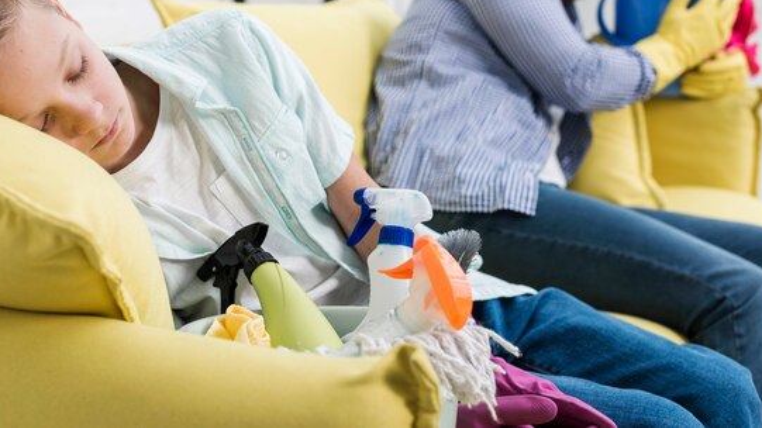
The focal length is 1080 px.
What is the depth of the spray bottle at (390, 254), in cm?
102.4
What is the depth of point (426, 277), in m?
0.906
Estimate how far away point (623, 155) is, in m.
2.184
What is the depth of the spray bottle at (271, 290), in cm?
105.4
